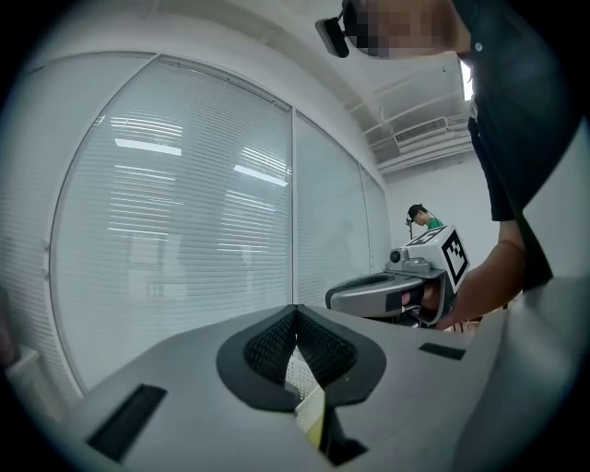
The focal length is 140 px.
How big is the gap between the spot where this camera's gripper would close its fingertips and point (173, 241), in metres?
0.53

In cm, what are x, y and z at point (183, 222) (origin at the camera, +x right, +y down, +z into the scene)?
(-40.6, -5.3, 43.0)

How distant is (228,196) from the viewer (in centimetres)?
54.9

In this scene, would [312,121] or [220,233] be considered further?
[312,121]

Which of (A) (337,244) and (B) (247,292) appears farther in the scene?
(A) (337,244)

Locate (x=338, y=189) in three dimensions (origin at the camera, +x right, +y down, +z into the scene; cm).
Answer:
(37.7, -40.8, 112.2)

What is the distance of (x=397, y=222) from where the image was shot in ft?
7.12

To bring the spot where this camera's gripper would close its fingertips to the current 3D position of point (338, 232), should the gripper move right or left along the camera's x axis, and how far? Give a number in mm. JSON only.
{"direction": "right", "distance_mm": 328}

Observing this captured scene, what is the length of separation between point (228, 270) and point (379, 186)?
251.9 cm

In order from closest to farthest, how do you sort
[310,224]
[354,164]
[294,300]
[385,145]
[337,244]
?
[294,300] < [310,224] < [337,244] < [354,164] < [385,145]

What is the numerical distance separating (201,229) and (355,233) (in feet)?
3.87

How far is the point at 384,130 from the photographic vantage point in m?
1.90

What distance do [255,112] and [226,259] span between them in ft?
2.86

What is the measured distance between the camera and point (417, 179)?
1983 millimetres

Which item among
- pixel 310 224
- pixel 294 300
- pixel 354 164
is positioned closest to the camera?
pixel 294 300

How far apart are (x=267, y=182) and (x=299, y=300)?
0.64 m

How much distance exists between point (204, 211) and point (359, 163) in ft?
6.07

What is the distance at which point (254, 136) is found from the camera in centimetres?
65.7

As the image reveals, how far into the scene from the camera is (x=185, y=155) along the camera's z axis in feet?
1.43

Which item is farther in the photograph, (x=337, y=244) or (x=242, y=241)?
(x=337, y=244)

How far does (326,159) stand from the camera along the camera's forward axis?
1.08 m

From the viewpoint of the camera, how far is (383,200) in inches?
83.23

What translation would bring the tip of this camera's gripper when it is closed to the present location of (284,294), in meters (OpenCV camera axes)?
(-0.059, 0.235, 0.557)

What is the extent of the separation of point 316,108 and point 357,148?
833 mm

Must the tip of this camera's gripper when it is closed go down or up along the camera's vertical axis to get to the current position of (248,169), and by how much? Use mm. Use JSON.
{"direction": "up", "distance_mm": 386}

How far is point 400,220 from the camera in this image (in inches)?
84.49

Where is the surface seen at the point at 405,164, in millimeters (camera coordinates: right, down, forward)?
(1898, -1251, 1856)
